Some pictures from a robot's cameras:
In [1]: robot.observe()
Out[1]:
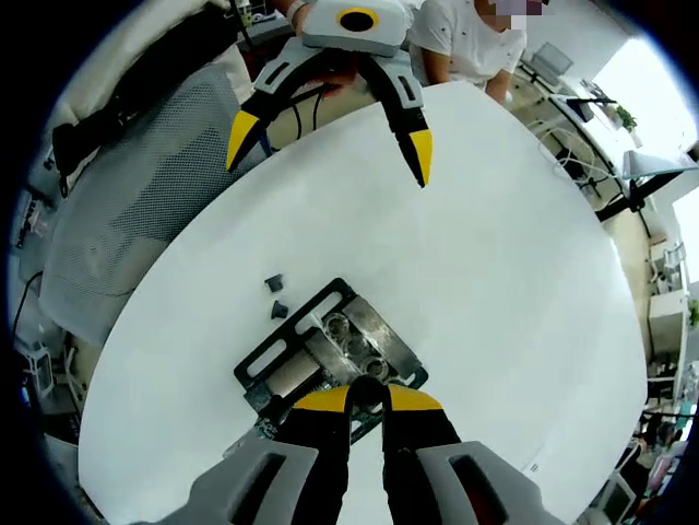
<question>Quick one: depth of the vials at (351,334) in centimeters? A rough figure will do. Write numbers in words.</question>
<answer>Seventeen centimetres</answer>
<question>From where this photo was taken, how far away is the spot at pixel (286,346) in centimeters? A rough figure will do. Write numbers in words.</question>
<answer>Twenty-one centimetres</answer>
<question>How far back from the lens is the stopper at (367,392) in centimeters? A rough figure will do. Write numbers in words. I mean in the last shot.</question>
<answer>Twelve centimetres</answer>
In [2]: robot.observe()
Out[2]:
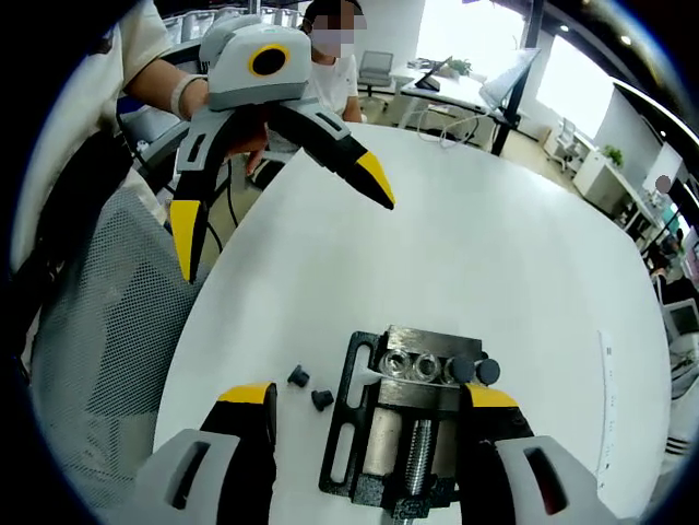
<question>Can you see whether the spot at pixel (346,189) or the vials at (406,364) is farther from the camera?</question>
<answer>The spot at pixel (346,189)</answer>
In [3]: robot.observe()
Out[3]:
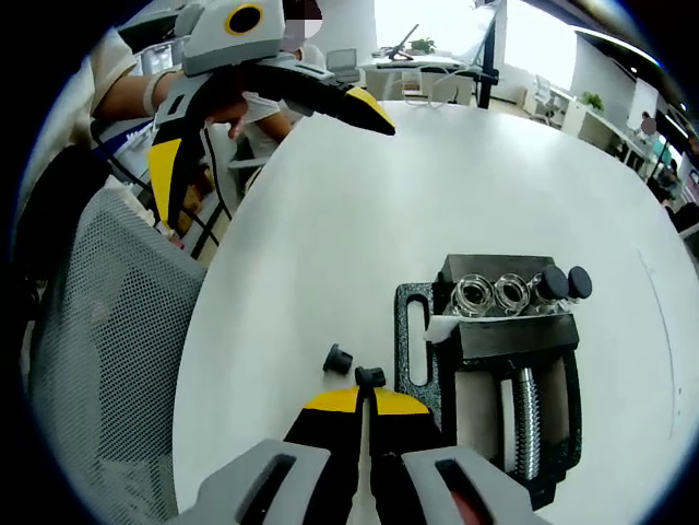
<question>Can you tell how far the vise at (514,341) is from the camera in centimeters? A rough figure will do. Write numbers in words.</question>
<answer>Nine centimetres</answer>
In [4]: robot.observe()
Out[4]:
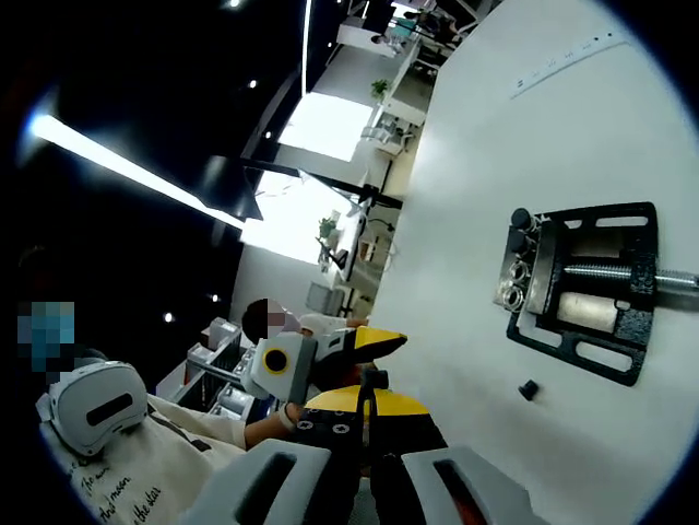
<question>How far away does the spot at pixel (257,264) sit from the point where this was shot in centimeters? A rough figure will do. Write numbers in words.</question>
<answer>Four hundred nine centimetres</answer>
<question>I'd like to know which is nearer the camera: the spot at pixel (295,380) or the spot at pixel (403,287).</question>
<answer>The spot at pixel (295,380)</answer>
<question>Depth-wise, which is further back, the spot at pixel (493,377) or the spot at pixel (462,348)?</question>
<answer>The spot at pixel (462,348)</answer>
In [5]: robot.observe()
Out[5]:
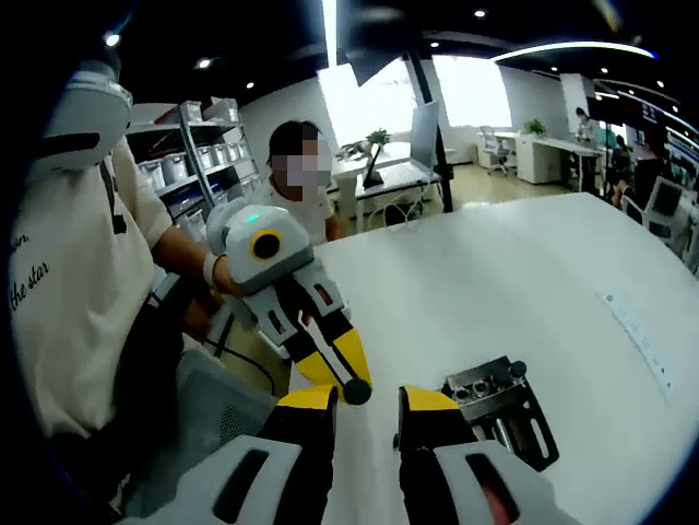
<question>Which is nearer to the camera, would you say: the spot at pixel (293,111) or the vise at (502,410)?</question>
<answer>The vise at (502,410)</answer>
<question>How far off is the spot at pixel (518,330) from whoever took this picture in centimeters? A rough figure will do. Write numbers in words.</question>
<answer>Twenty-eight centimetres</answer>
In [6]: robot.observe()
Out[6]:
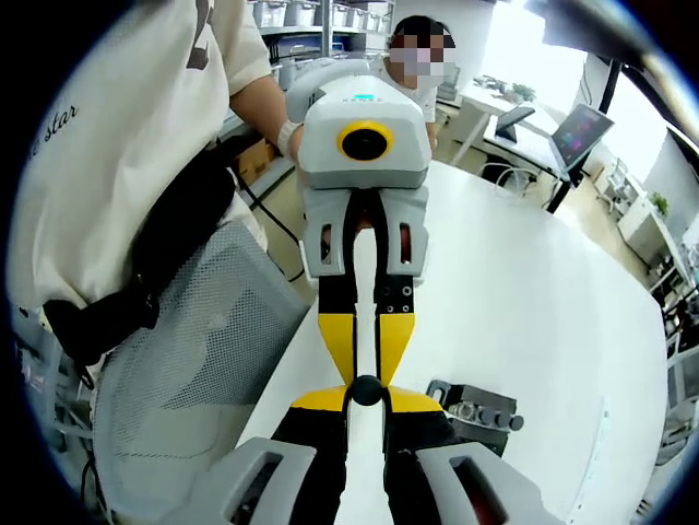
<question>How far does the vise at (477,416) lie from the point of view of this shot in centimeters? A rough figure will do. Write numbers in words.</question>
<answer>Nineteen centimetres</answer>
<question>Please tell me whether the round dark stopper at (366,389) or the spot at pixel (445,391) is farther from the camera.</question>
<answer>The spot at pixel (445,391)</answer>
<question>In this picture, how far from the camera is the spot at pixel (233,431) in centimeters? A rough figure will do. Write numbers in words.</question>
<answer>Twenty-three centimetres</answer>
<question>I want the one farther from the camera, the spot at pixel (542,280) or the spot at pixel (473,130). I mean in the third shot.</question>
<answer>The spot at pixel (473,130)</answer>
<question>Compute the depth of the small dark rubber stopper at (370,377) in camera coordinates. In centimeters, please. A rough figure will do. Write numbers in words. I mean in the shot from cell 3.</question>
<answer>Twelve centimetres</answer>
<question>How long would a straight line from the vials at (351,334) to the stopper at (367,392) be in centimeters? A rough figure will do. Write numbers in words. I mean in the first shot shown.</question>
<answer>Six centimetres</answer>
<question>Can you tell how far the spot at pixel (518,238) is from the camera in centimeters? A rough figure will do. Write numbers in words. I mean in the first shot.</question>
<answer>Twenty-six centimetres</answer>
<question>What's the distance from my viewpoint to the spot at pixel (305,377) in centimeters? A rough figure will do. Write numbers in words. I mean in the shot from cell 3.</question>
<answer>Thirteen centimetres</answer>
